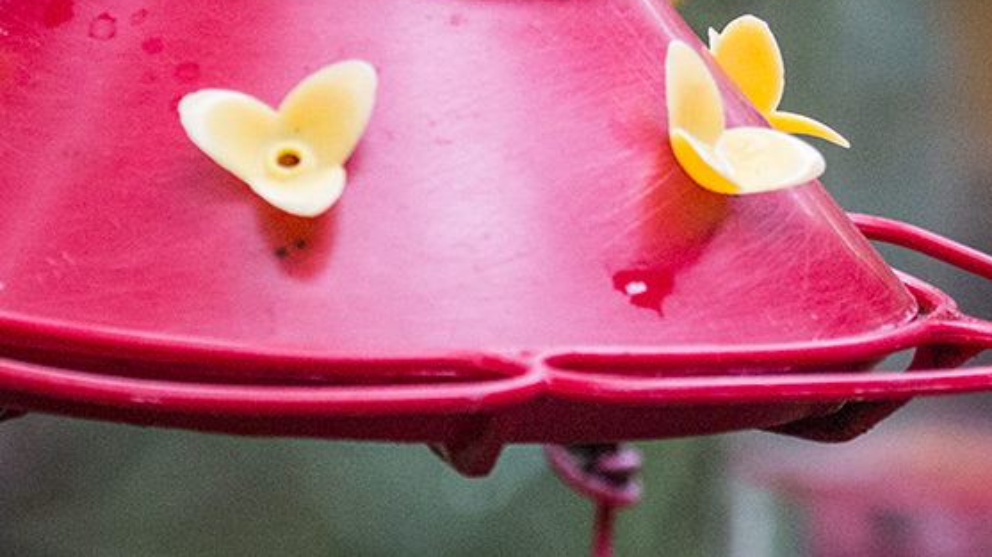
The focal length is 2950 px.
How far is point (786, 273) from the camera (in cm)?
39.6
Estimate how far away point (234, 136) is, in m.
0.37
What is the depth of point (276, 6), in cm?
39.5
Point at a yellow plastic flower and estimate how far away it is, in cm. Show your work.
Location: (287, 136)
Endpoints: (198, 146), (369, 120)
Size in the image = √((369 - 198)² + (146 - 120)²) = 173 px
Actual size ≈ 2.2 cm
Depth = focal length · actual size / size in the image = 2950 · 2.2 / 173 = 37.5 cm
